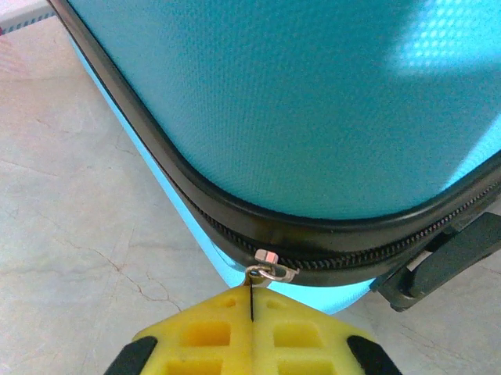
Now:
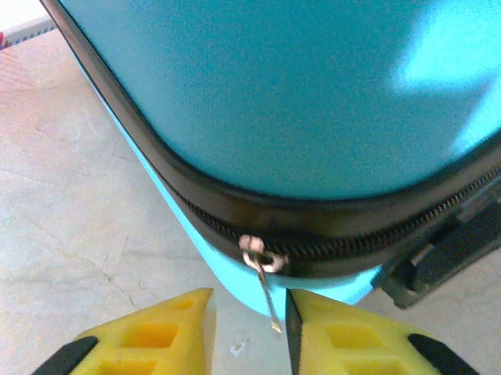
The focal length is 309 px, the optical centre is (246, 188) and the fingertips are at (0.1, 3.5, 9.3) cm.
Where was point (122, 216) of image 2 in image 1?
[127, 208]
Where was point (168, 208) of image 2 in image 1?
[171, 203]
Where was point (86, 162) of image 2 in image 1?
[89, 154]
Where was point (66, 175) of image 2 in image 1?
[70, 167]
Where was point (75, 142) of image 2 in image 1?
[77, 134]
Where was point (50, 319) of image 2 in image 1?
[62, 307]
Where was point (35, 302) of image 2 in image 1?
[47, 291]
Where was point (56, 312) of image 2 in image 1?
[68, 300]
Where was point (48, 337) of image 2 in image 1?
[62, 323]
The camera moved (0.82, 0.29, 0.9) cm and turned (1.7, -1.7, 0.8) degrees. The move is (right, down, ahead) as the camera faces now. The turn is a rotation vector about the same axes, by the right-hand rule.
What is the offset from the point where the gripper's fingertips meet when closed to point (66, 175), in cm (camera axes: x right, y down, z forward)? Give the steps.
In image 1: (70, 167)
Lens distortion: small
Without the rotation = (70, 167) rotated by (-1.7, 1.7, -0.8) degrees = (82, 179)
Shift in x = 82 - 66 = 16 px
Pixels from centre = 82 - 246 = -164 px
Depth = (focal length * move right - pixels from centre * move ahead) / shift = (309 * 0.82 - (-164) * 0.9) / 16 = (253.38 - (-147.6)) / 16 = 400.98 / 16 = 25.1 cm
Right of the camera ≈ -14.9 cm
Down from the camera ≈ -1.1 cm
Offset = (right, down, depth) - fingertips = (-14.9, -1.1, 25.1) - (0.1, 3.5, 9.3) = (-15.0, -4.6, 15.8) cm
Between the fingers? no
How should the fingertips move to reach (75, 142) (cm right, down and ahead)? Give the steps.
In image 1: (77, 134)
Lens distortion: small
Without the rotation = (77, 134) rotated by (-1.7, 1.7, -0.8) degrees = (89, 146)
Shift in x = 89 - 75 = 14 px
Pixels from centre = 89 - 246 = -157 px
Depth = (focal length * move right - pixels from centre * move ahead) / shift = (309 * 0.82 - (-157) * 0.9) / 14 = (253.38 - (-141.3)) / 14 = 394.68 / 14 = 28.2 cm
Right of the camera ≈ -15.9 cm
Down from the camera ≈ -4.2 cm
Offset = (right, down, depth) - fingertips = (-15.9, -4.2, 28.2) - (0.1, 3.5, 9.3) = (-16.0, -7.7, 18.9) cm
Between the fingers? no
